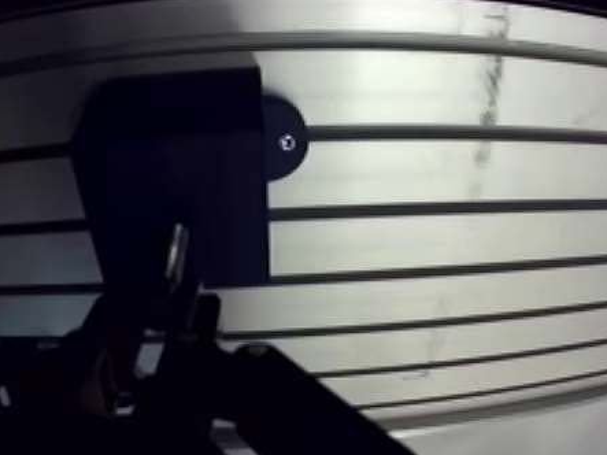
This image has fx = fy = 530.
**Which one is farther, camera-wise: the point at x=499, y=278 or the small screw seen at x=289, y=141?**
The point at x=499, y=278 is further away.

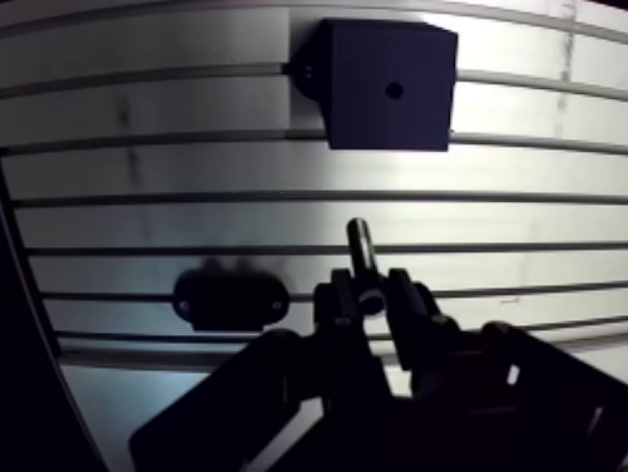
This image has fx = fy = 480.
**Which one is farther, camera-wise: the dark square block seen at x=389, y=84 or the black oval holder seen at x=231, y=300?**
The black oval holder is further away.

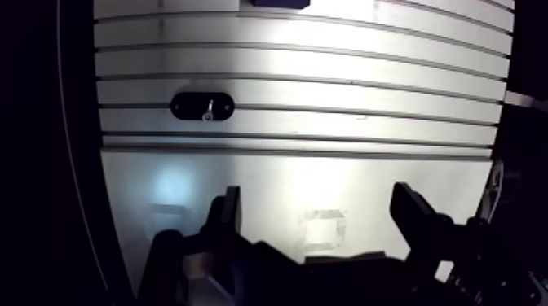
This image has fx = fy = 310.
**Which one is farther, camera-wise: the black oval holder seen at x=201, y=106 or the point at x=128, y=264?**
The point at x=128, y=264 is further away.

